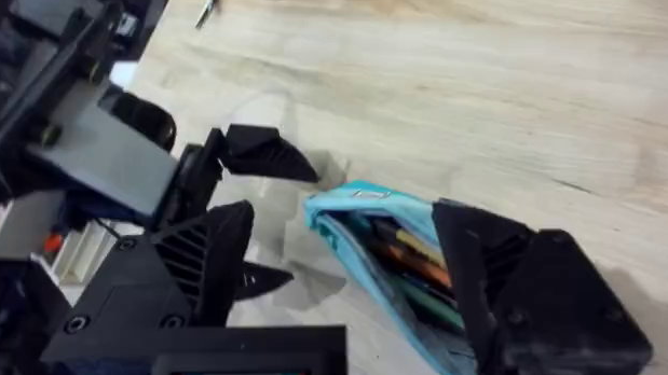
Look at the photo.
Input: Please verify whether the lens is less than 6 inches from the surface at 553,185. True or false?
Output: False
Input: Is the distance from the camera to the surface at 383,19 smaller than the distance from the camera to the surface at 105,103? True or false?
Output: False
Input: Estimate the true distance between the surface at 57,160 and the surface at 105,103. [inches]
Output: The straight-line distance between the surface at 57,160 and the surface at 105,103 is 4.5 inches.
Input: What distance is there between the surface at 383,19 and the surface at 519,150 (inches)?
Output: The surface at 383,19 and the surface at 519,150 are 9.3 inches apart.
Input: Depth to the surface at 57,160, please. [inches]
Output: Measured from the camera, the surface at 57,160 is 11.4 inches away.
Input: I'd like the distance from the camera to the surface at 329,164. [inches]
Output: The camera sees the surface at 329,164 at a depth of 18.0 inches.
